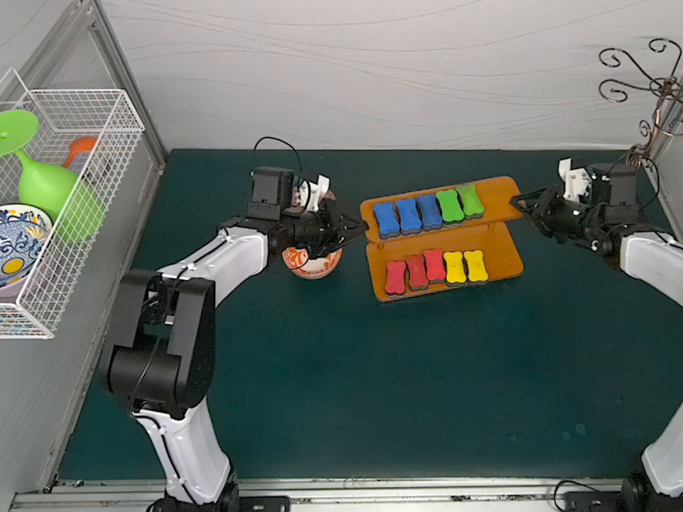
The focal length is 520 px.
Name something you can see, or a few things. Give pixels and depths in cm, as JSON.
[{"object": "metal jewelry stand", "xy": [669, 96], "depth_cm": 89.4}, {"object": "orange item in basket", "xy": [77, 146], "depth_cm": 78.8}, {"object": "white wire basket", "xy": [18, 222], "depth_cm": 64.0}, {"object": "green plastic goblet", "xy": [6, 133], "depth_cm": 59.2}]
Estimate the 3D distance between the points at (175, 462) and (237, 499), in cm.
16.4
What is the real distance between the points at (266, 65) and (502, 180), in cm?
53.4
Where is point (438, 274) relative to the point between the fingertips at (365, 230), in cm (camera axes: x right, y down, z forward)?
13.5, 8.8, 6.7
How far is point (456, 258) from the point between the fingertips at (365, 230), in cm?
20.5
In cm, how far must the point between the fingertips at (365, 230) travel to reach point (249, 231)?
26.6
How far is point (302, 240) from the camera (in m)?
0.827
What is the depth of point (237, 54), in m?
1.063
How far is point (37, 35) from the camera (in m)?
0.841
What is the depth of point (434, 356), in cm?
91.9
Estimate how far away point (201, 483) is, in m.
0.613
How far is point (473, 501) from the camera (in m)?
0.786
